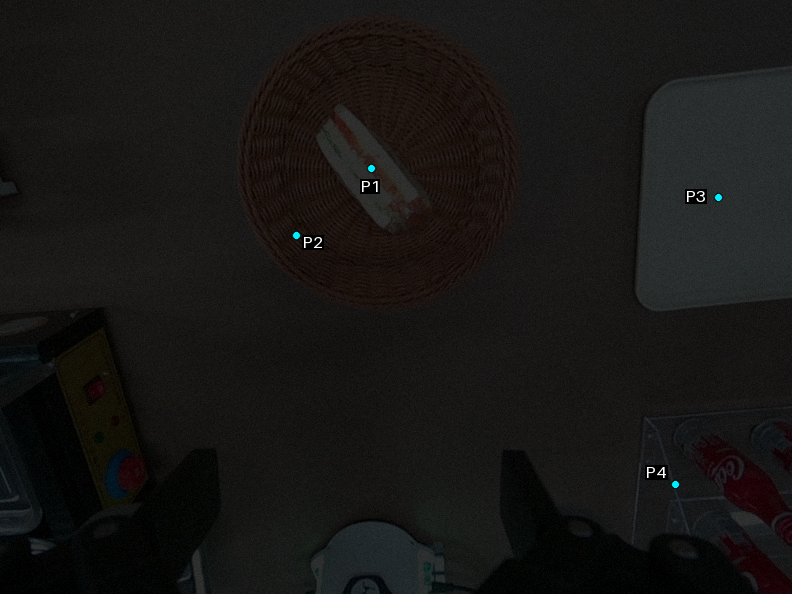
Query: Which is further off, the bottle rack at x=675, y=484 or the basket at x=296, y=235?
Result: bottle rack
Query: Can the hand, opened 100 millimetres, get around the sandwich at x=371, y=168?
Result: Yes.
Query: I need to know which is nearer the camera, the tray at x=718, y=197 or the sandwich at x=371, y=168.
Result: sandwich
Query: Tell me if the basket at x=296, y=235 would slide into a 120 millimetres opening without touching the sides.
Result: No.
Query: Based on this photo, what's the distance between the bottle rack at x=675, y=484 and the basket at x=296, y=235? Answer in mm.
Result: 633
